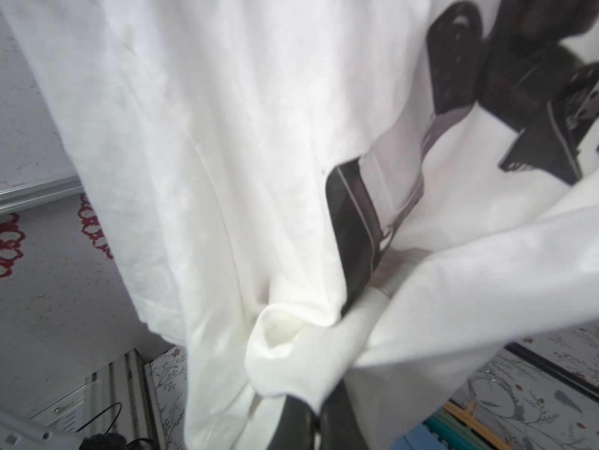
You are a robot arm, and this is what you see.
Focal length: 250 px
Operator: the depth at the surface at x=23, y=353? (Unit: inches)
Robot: 19.9in
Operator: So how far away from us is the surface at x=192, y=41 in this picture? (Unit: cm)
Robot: 10.6cm
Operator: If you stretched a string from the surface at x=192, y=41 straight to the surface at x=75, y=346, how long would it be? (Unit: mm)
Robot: 675mm
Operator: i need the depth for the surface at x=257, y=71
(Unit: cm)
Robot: 10.4cm
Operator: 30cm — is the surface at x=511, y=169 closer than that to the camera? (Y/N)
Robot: Y
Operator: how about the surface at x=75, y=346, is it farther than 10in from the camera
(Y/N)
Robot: Y
